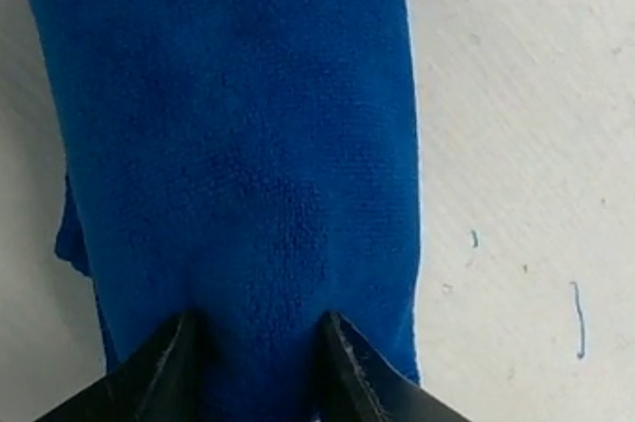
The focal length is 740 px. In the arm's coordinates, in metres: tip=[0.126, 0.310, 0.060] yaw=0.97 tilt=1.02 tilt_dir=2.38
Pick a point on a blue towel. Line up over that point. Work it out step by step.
Blue towel: at (225, 36)
Going straight down, the gripper lands at: (256, 331)
Offset right in the picture ≈ -0.010 m
Offset up in the picture ≈ 0.056 m
Picture right, in the arm's axes = (cos(yaw), sin(yaw)) = (cos(0.97), sin(0.97)) = (0.565, 0.825)
Picture up, in the arm's axes = (-sin(yaw), cos(yaw)) = (-0.825, 0.565)
Move = offset right * picture right + offset up * picture up = -0.010 * (0.565, 0.825) + 0.056 * (-0.825, 0.565) = (-0.052, 0.023) m
Target = tip + move = (0.126, 0.310) + (-0.052, 0.023) = (0.074, 0.333) m
Length of the move = sqrt((-0.052)^2 + 0.023^2) = 0.057 m
Lined up to begin with (within 0.02 m)? 0.057 >= 0.02, so no
